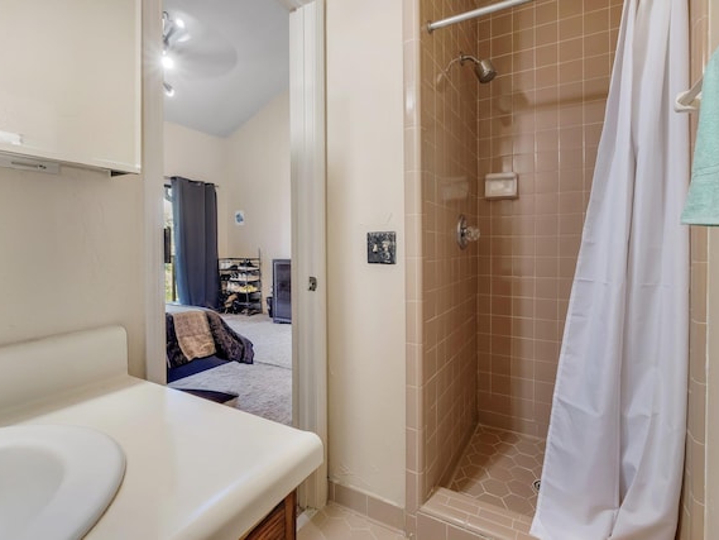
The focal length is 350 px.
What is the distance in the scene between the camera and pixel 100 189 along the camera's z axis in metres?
0.79

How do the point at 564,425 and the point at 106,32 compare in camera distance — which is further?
the point at 564,425

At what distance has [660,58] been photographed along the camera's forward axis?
102 cm

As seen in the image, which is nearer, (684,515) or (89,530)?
(89,530)

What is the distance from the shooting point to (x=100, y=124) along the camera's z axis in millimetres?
721

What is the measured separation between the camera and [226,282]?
5.92m

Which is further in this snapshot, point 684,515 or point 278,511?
point 684,515

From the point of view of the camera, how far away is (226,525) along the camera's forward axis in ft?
1.41

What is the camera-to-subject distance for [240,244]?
605 cm

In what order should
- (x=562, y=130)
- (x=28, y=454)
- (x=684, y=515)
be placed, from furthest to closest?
(x=562, y=130)
(x=684, y=515)
(x=28, y=454)

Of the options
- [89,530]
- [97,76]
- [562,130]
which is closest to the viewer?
[89,530]

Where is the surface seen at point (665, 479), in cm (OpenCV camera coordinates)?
(91, 62, 100)

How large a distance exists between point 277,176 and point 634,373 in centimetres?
531

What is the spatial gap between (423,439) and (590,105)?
5.93 ft

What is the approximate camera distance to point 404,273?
1248 millimetres

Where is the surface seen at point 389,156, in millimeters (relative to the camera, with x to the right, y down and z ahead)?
(113, -416, 1265)

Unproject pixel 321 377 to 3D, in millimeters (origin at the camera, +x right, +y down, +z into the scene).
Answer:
(-150, 432, 1397)

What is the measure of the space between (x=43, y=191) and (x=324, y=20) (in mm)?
1171

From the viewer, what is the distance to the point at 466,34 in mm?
1787

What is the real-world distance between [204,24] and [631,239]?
4.25 m

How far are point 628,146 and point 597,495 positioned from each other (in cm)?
116

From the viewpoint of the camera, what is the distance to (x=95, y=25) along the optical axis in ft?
2.35

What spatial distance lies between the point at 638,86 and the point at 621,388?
0.99 meters
